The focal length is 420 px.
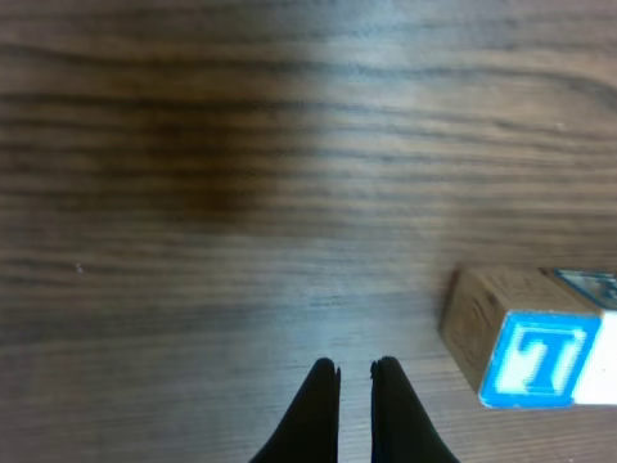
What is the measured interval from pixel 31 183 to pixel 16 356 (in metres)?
0.05

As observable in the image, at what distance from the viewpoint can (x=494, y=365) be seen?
0.352 feet

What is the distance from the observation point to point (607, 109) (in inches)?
4.48

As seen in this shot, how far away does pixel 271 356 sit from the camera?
5.30 inches

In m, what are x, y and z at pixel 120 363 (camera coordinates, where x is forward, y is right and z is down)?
(0.131, -0.056, 0.040)

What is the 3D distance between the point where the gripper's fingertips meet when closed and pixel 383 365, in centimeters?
1.3

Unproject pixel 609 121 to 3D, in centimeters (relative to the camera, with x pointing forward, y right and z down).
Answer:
(11.5, 9.0, -3.3)

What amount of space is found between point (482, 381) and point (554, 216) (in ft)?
0.19

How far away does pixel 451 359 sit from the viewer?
5.55 inches

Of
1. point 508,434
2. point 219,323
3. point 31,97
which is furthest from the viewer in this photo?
point 508,434

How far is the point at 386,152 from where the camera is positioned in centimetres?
11.4

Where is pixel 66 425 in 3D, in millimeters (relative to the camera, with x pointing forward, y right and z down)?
(137, -75, 61)

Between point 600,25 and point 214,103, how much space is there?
10.6 centimetres

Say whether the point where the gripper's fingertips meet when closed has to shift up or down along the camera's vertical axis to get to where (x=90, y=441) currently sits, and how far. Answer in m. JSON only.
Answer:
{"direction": "down", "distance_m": 0.034}

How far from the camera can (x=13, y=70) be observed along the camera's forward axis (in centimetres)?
10.2

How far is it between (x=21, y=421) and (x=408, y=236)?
131mm

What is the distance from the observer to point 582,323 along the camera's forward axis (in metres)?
0.10

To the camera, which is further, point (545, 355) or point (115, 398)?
point (115, 398)

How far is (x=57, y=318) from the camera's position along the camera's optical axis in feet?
0.41

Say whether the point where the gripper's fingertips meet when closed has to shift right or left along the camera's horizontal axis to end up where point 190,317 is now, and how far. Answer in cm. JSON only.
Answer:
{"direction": "left", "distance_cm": 4.3}

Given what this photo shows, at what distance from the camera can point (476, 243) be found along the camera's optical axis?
4.96 inches

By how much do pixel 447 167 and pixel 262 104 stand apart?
5.4 cm

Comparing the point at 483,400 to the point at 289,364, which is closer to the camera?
the point at 483,400

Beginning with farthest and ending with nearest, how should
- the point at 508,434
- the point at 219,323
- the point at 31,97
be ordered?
the point at 508,434, the point at 219,323, the point at 31,97

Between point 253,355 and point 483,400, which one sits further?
point 253,355

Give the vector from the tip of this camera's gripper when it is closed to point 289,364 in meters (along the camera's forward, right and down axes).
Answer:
(0.041, -0.015, 0.009)

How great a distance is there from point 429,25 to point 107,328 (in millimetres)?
122
